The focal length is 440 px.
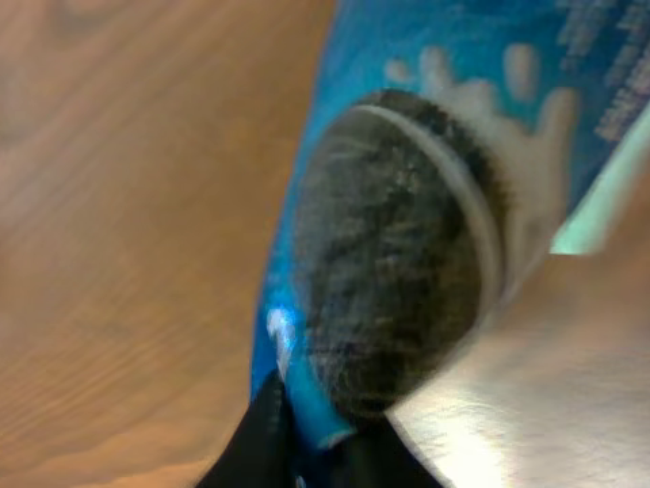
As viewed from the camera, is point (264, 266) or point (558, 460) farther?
point (264, 266)

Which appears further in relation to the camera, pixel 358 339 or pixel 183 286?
pixel 183 286

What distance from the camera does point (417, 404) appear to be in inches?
7.51

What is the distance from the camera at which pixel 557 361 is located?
0.165 metres

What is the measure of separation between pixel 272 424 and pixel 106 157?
0.220 m

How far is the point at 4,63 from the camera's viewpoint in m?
0.261

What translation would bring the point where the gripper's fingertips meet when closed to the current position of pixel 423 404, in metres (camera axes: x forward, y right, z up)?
(0.095, 0.047, -0.034)

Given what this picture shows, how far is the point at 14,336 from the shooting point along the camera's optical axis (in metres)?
0.308

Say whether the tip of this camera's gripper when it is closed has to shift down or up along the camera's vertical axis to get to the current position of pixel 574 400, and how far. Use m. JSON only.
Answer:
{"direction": "down", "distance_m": 0.023}

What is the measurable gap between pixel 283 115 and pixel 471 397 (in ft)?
0.465

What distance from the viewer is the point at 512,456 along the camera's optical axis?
7.01 inches

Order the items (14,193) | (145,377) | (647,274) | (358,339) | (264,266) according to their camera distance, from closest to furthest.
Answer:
(358,339) → (647,274) → (264,266) → (145,377) → (14,193)

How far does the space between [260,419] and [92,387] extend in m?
0.262

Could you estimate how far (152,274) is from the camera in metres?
0.241

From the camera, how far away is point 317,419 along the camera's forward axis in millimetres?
62

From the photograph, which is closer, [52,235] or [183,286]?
[183,286]

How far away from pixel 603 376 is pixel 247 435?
0.146m

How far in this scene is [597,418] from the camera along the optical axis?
0.163m

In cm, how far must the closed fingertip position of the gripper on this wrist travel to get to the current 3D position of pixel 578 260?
11.6

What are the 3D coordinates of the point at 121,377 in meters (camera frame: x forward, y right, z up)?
(0.267, -0.127, -0.083)

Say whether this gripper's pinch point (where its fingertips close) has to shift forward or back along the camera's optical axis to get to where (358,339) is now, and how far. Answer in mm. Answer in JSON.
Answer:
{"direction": "back", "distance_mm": 35}

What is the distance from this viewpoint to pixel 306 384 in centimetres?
6.4

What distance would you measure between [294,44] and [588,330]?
0.158 meters

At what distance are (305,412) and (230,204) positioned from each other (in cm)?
15.9

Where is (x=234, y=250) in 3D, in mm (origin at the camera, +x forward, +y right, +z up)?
(215, -45, -3)

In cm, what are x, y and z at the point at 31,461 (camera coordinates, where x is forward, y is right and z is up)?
(32.8, -22.9, -17.0)

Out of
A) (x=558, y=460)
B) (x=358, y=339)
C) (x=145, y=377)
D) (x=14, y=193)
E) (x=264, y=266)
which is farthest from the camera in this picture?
(x=14, y=193)
